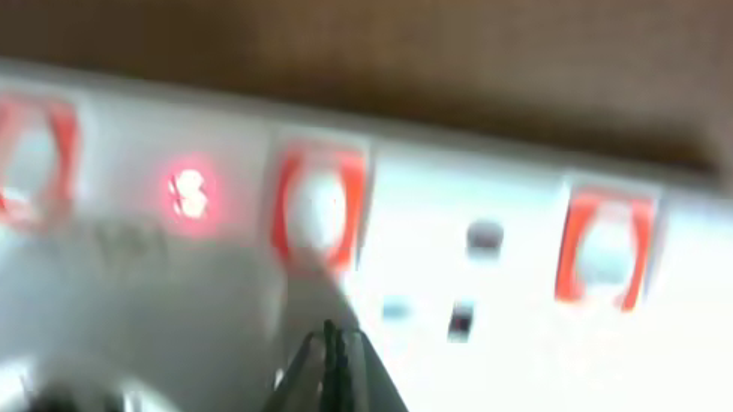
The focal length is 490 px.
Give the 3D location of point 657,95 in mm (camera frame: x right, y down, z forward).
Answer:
(61, -23, 105)

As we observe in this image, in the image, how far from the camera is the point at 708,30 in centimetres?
10.0

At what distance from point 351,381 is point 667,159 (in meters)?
0.086

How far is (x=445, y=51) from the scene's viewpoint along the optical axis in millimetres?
102

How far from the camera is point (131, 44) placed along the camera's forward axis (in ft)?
0.327

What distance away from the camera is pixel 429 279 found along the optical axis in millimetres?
92

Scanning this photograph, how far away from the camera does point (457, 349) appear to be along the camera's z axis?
0.317 ft

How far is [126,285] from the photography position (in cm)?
8.6

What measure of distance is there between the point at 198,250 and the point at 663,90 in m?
0.100

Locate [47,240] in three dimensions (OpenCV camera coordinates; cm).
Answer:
(-5.9, 0.6, 8.6)

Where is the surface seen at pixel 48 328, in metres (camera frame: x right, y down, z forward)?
(-0.057, 0.022, 0.084)

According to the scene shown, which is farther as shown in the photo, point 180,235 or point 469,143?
point 469,143

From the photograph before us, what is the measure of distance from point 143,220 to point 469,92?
7.1 cm

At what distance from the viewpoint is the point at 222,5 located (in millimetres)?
97

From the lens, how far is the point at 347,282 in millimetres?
91

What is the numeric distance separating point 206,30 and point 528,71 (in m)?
0.069

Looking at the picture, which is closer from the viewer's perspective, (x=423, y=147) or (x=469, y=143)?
(x=423, y=147)

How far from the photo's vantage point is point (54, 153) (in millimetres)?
83

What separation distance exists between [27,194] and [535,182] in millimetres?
93

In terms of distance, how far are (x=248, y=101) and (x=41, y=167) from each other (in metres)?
0.042
